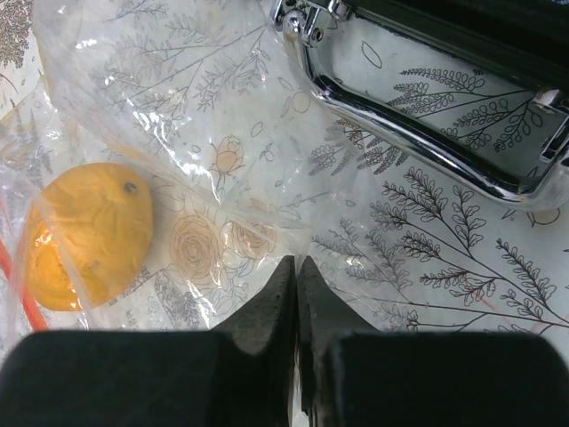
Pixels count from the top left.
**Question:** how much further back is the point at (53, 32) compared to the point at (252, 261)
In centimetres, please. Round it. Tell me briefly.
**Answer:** 6 cm more distance.

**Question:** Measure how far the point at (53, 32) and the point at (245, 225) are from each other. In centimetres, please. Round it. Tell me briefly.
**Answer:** Approximately 19 cm.

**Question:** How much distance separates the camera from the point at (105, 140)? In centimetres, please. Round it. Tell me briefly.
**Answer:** Roughly 24 cm from the viewpoint.

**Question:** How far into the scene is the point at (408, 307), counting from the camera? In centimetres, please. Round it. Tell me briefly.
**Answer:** 15 cm from the camera.

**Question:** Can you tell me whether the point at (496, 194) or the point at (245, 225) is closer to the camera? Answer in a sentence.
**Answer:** It looks like the point at (496, 194) is nearer.

